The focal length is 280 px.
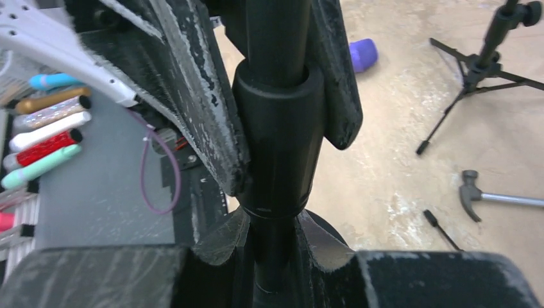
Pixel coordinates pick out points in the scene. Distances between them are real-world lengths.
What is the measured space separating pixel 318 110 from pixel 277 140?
0.012 m

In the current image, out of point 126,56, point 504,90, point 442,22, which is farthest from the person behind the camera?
point 442,22

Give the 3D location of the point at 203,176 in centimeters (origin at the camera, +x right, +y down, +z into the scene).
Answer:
(-13.8, 3.4, 52.3)

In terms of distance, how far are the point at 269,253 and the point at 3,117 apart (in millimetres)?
1311

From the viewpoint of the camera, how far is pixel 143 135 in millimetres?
611

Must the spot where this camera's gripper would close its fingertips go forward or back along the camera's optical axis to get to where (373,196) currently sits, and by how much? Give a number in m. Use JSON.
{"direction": "forward", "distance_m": 0.257}

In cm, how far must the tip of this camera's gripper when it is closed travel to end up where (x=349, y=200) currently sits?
29.3

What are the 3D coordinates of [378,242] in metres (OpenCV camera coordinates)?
(0.141, 0.117, 0.385)

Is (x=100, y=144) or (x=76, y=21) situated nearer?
(x=76, y=21)

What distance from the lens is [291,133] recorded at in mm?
67

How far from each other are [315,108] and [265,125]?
0.041 ft

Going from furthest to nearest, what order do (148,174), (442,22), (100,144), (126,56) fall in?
(100,144), (148,174), (442,22), (126,56)

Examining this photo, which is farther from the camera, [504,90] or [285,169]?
[504,90]

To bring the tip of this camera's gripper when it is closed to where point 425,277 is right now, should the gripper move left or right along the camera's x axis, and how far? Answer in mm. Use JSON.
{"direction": "right", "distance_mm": 19}

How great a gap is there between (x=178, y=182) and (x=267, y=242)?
1.540ft

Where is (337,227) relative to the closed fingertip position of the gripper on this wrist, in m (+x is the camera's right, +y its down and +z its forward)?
(0.091, 0.077, 0.264)

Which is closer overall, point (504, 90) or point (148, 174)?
point (504, 90)

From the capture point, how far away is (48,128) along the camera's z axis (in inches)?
27.23

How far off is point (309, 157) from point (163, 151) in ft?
1.814

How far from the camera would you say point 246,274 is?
0.315ft

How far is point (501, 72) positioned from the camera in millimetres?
342

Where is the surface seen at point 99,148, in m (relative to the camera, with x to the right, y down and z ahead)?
(-0.421, -0.022, 0.653)

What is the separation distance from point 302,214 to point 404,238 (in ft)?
1.042

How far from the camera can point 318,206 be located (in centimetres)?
43.1

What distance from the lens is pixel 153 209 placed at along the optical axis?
538mm

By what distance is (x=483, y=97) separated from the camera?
1.281 ft

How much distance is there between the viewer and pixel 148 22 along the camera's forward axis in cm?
6.4
